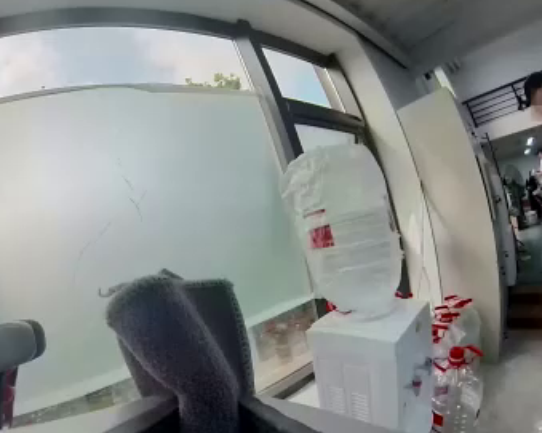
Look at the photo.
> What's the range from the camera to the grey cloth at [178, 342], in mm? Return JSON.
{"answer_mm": 76}
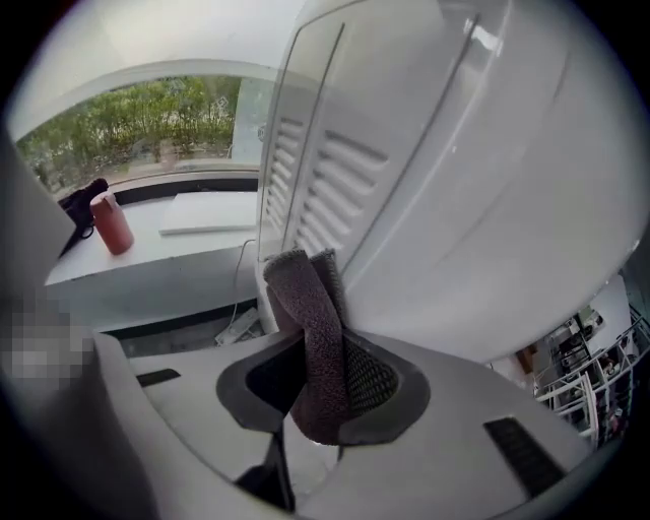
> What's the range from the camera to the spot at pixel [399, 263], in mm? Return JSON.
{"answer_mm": 71}
